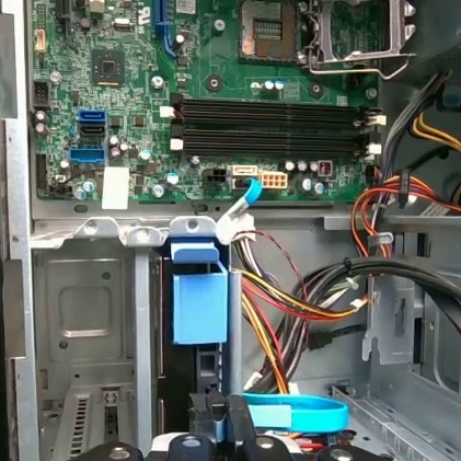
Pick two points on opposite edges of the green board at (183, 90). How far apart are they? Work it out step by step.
True size: about 22.9 cm
Endpoints: (49, 90), (372, 90)
Apparent size = 372 - 49 = 323 px
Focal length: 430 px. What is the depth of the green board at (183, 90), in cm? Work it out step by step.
Depth = focal length * true size / apparent size = 430 * 22.9 / 323 = 30.5 cm
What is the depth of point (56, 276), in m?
0.301
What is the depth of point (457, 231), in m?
0.250
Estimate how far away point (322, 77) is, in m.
0.309
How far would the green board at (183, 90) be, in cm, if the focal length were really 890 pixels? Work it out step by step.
Depth = focal length * true size / apparent size = 890 * 22.9 / 323 = 63.1 cm
